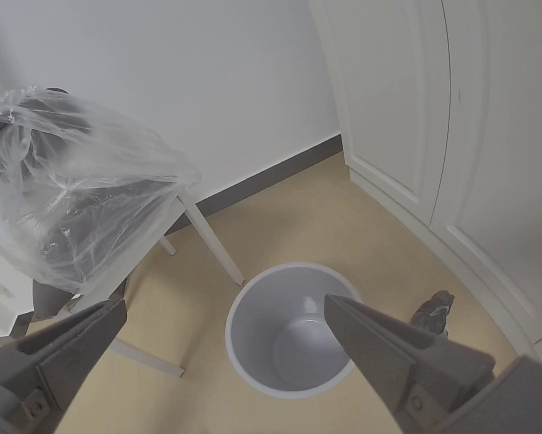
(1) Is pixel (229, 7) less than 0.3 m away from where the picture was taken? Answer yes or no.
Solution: No.
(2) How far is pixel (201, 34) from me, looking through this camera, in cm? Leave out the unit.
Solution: 54.0
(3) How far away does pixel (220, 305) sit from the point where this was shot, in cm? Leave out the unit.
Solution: 65.4
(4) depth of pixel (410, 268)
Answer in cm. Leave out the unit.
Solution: 57.0
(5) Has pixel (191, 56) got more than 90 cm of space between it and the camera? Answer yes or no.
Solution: No.
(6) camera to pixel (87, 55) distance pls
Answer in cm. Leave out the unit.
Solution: 42.2
